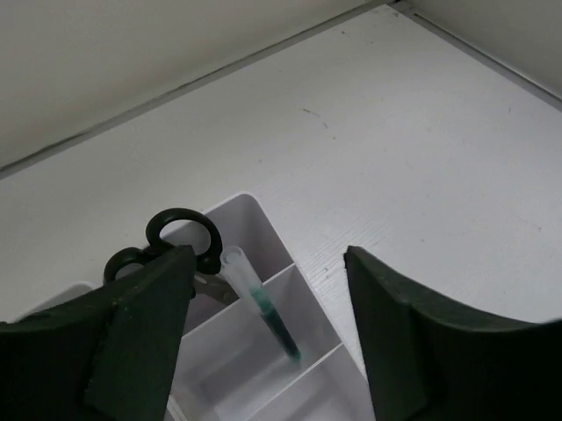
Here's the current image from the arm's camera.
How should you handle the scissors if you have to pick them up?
Grip them firmly by the handles and keep the blades closed and pointed away from people.

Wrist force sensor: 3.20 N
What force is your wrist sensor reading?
3.20 N

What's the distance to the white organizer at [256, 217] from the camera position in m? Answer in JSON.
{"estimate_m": 0.209}

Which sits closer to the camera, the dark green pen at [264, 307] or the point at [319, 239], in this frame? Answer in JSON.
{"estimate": "dark green pen at [264, 307]"}

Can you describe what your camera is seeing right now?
A white divided organizer on a white surface holds black-handled scissors and a pen-like item with a pale end and a dark green end, with two dark gripper fingers in the foreground.

